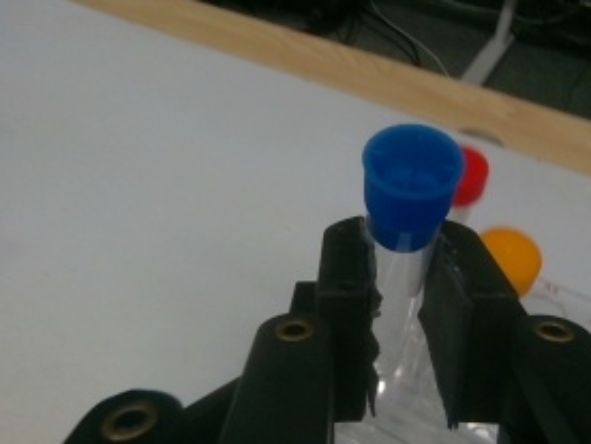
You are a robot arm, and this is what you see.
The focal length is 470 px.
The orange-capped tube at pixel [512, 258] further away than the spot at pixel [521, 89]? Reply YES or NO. NO
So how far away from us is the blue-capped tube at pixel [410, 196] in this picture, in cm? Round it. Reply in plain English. Measured from the camera, the blue-capped tube at pixel [410, 196] is 7 centimetres away.
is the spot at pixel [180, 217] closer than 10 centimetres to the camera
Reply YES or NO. NO
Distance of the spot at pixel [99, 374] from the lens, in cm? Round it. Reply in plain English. The z-distance from the camera to the spot at pixel [99, 374] is 24 centimetres.
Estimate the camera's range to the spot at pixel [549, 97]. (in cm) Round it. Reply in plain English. The estimated depth of the spot at pixel [549, 97] from the camera is 136 centimetres.
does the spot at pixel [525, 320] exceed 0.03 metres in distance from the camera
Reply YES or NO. YES
